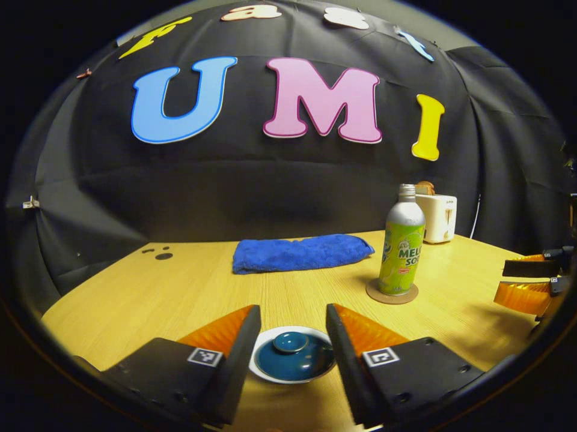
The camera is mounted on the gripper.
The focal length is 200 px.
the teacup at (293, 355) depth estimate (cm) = 11.1
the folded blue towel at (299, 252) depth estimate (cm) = 43.1
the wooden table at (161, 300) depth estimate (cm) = 24.2
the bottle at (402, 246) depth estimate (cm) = 23.3
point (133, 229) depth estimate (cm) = 48.6
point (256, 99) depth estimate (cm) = 42.6
